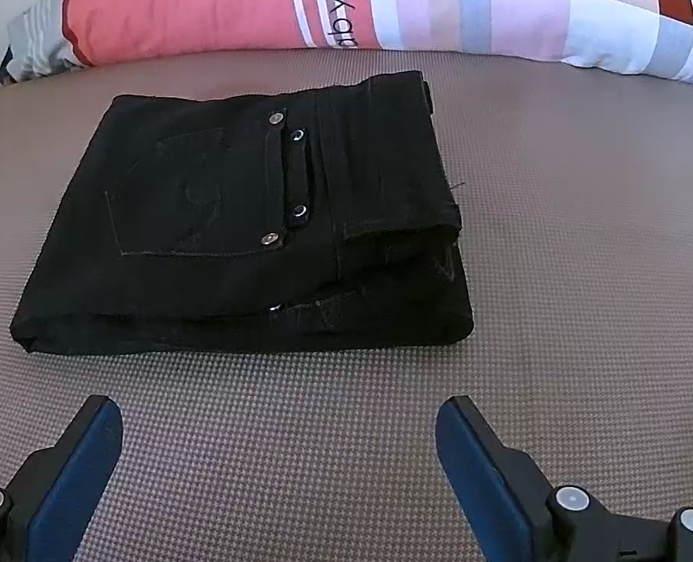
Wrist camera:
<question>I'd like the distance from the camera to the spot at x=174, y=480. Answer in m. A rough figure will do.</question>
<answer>about 0.20 m</answer>
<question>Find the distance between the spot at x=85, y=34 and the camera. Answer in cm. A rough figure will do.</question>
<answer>about 46 cm</answer>
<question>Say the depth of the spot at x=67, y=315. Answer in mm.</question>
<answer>about 229 mm</answer>
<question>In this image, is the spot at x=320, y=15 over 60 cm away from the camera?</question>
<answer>no</answer>
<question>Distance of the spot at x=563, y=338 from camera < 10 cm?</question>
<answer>no</answer>
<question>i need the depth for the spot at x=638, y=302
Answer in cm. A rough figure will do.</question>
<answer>about 25 cm</answer>
